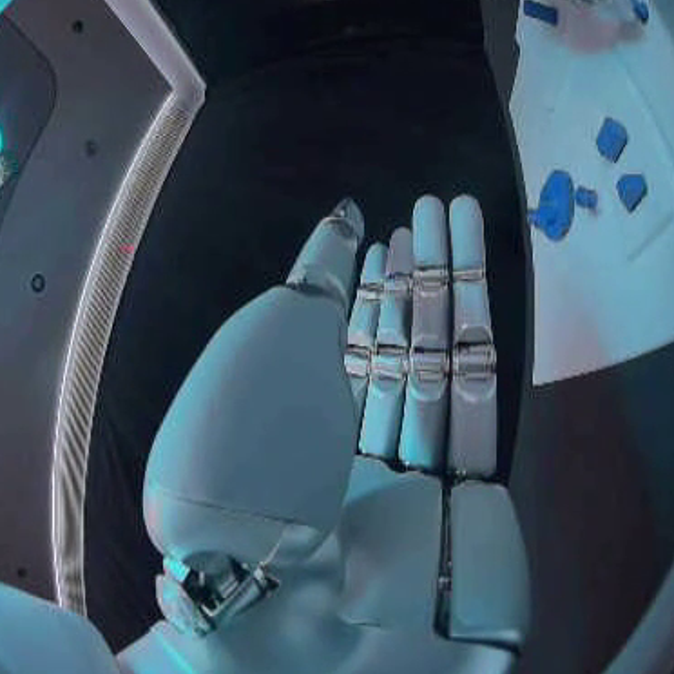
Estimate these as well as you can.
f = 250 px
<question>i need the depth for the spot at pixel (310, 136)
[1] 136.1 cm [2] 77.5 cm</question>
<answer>2</answer>
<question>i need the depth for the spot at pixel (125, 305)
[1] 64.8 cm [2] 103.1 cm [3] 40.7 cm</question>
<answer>2</answer>
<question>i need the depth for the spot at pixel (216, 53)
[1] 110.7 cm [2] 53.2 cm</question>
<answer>1</answer>
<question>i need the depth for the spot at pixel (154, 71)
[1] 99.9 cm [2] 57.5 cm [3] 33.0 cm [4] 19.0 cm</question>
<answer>1</answer>
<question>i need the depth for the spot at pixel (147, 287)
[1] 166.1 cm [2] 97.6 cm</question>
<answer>2</answer>
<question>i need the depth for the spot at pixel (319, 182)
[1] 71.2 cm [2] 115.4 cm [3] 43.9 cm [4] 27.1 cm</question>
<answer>1</answer>
